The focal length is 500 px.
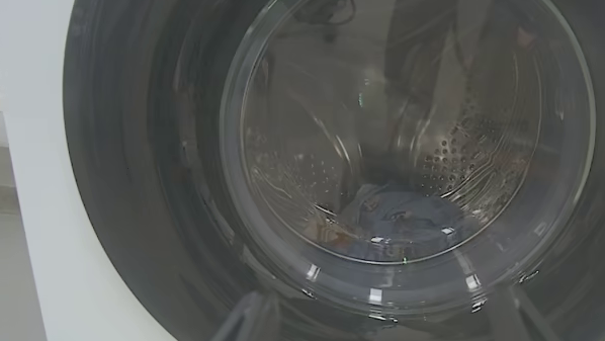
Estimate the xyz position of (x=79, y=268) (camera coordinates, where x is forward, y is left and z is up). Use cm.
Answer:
(42.1, 17.5, -7.9)

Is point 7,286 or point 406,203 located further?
point 7,286

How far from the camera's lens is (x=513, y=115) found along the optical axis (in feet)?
1.226

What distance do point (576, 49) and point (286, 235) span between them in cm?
26.5

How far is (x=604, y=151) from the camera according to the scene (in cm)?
34.5

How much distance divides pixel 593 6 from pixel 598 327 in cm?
25.9

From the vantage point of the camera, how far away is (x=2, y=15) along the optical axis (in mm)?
357

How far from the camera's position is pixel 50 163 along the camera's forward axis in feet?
1.290

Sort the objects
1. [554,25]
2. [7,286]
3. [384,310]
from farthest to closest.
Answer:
[7,286], [384,310], [554,25]

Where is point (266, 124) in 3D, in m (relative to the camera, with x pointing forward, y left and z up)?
(0.393, 0.026, 0.034)

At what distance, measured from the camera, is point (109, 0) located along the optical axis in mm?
327

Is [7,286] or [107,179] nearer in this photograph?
[107,179]

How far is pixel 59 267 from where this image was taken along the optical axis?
423mm

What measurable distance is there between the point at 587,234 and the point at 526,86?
0.131m

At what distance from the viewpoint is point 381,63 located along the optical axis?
37.2 centimetres

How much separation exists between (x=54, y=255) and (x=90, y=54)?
6.87 inches

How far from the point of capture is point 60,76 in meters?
0.370

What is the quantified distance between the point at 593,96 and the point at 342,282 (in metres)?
0.250

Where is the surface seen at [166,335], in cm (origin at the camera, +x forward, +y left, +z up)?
(44.0, 11.5, -14.3)

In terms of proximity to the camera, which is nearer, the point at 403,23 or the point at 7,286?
the point at 403,23

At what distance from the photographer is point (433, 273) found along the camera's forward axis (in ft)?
1.390

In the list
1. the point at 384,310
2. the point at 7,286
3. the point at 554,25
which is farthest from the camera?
the point at 7,286
